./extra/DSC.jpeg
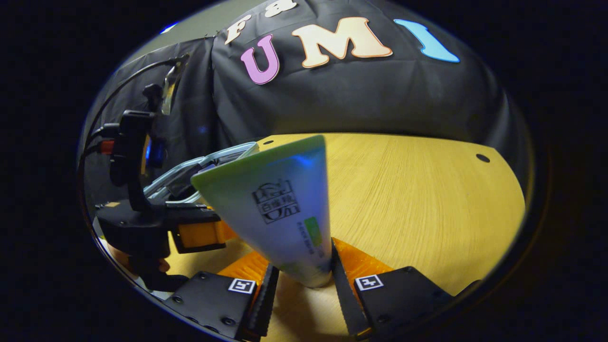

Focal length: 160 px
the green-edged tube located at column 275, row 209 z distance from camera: 58 mm
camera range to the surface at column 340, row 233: 187 mm
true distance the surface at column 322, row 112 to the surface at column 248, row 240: 637 mm
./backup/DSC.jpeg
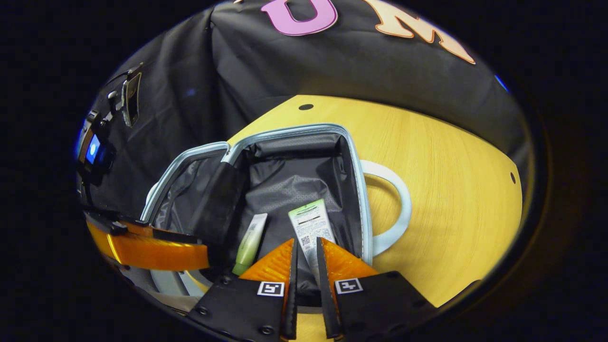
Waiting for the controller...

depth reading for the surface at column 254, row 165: 318 mm
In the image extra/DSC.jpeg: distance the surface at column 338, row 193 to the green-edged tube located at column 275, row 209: 225 mm
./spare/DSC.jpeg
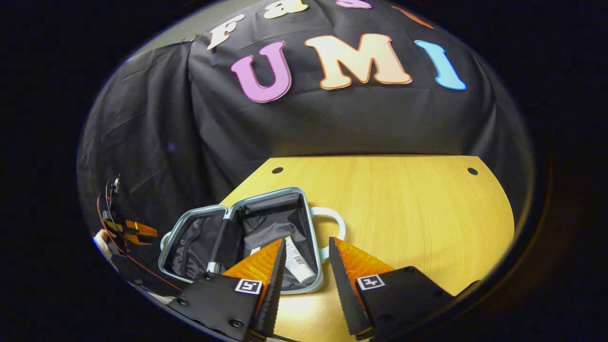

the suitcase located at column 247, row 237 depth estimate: 355 mm
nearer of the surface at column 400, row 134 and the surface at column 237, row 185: the surface at column 400, row 134
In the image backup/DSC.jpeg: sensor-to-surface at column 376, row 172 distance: 216 mm
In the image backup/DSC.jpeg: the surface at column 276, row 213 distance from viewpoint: 238 mm
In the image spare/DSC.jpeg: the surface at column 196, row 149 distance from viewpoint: 814 mm
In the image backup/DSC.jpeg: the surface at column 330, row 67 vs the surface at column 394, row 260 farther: the surface at column 330, row 67
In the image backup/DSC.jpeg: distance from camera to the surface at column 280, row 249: 115 mm
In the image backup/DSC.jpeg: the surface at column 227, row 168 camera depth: 245 mm
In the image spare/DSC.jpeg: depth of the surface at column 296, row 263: 247 mm
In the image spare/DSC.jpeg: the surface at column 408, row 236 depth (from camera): 268 mm
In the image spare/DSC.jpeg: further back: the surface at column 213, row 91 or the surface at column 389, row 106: the surface at column 213, row 91
